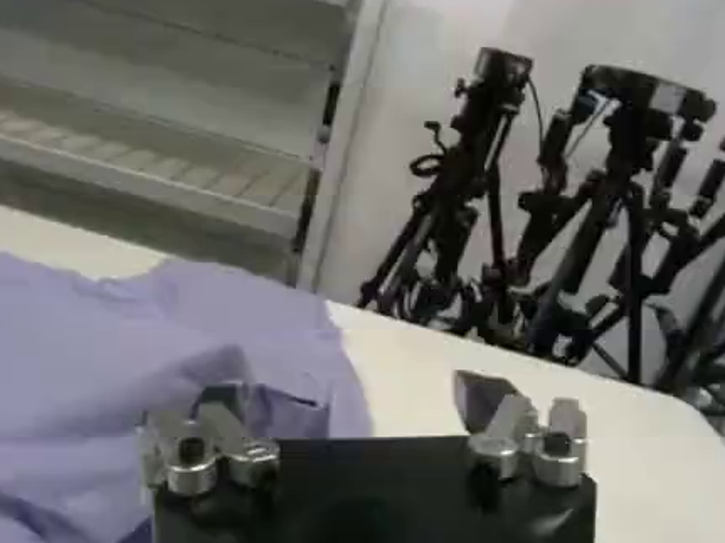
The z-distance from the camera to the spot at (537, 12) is 1290 mm.
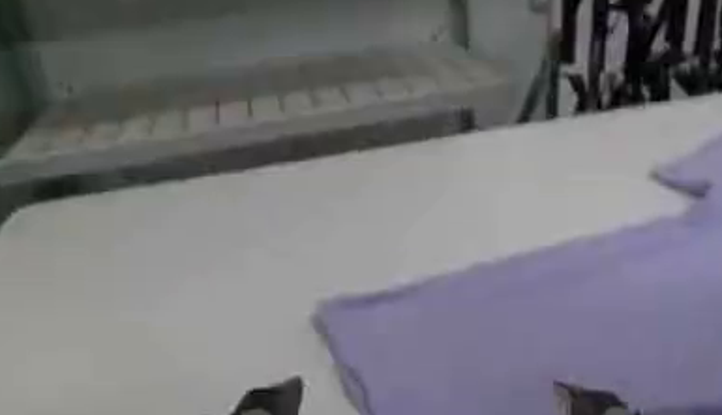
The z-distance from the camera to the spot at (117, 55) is 1332 mm.
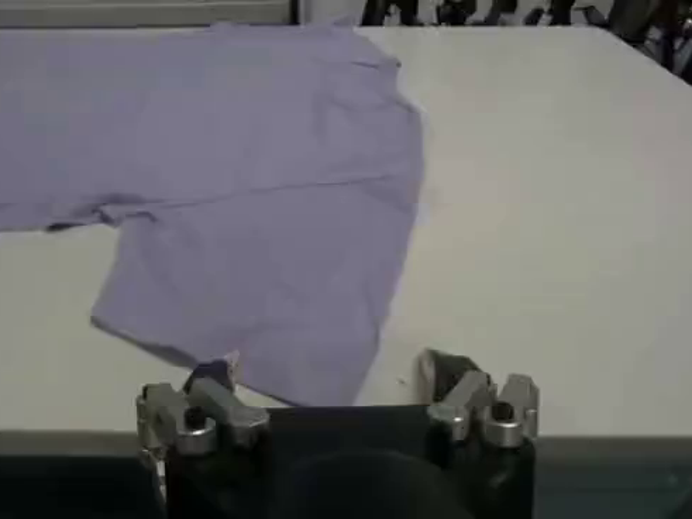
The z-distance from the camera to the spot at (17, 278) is 254 mm.
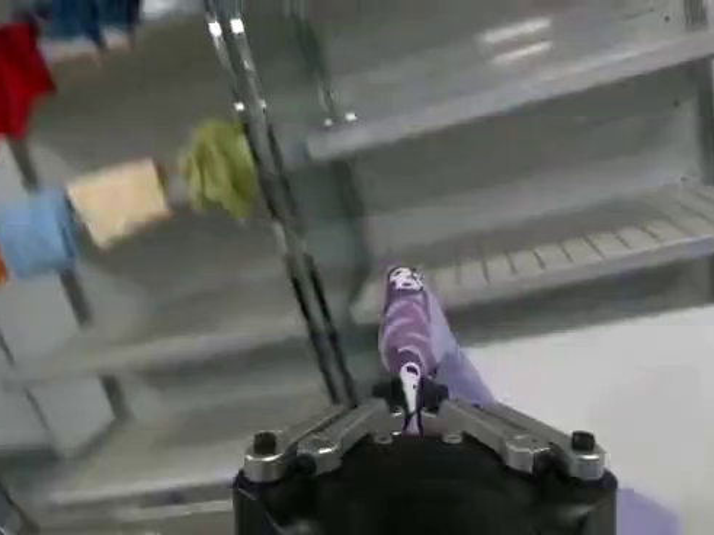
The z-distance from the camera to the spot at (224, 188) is 967 mm.
